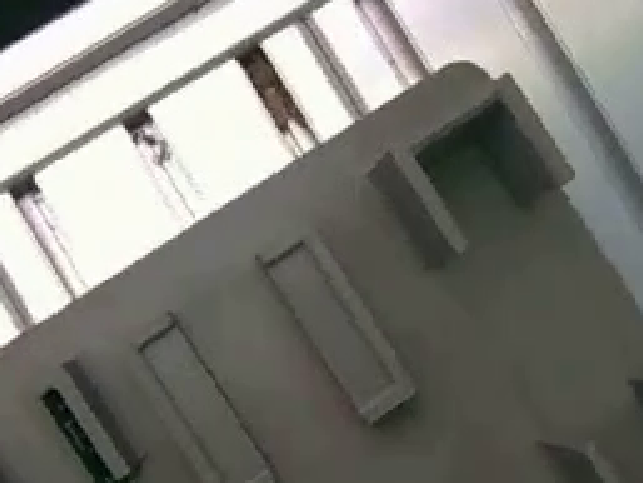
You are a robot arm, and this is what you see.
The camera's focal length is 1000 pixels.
> I'd like the distance from the camera to the plate at pixel (476, 406). Answer in cm.
29.2 centimetres
> I'd like the distance from the camera to the spot at (436, 158). Answer in cm.
28.9 centimetres
> I'd like the distance from the camera to the spot at (51, 274). Answer in cm.
29.3 centimetres
